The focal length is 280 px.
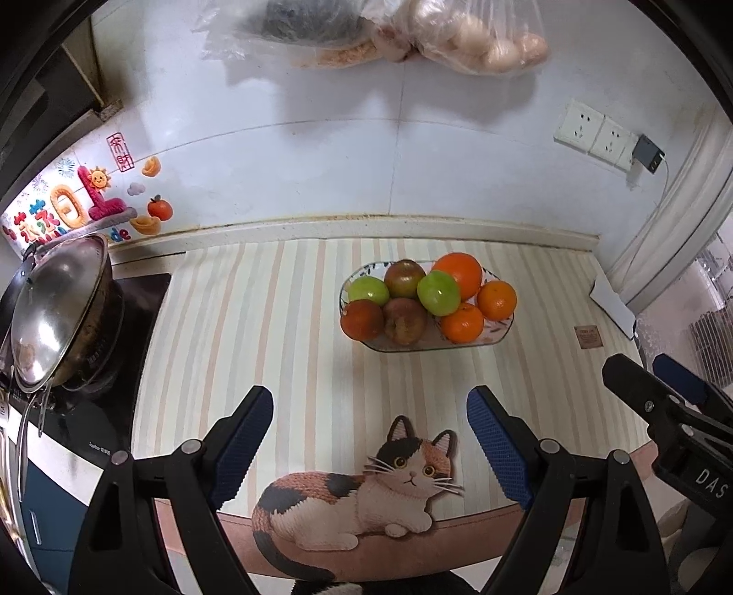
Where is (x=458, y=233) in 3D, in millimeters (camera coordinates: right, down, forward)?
(177, -151, 516)

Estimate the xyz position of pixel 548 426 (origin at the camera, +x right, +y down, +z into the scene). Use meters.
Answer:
(0.275, 0.177, 0.337)

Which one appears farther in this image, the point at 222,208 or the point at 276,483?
the point at 222,208

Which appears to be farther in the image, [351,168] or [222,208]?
[222,208]

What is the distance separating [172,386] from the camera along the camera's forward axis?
1.155 ft

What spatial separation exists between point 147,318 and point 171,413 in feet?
0.655

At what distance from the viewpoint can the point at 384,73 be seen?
0.265 meters

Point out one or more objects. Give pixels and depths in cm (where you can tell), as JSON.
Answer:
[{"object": "lidded steel pot", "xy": [55, 316]}, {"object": "tiled wall", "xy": [403, 174], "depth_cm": 41.5}, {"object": "oval patterned plate", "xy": [497, 337], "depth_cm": 39.0}]

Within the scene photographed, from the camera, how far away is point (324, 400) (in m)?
0.361

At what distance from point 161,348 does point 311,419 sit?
0.958 ft

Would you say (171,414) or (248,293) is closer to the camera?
(171,414)

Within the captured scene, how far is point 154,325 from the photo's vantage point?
40.4 cm

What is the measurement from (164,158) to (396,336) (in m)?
0.471

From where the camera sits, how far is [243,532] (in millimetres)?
253

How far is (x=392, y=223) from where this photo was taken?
492 millimetres

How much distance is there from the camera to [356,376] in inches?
14.95

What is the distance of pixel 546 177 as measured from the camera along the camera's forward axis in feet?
1.306

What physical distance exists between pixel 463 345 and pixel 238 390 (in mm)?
332
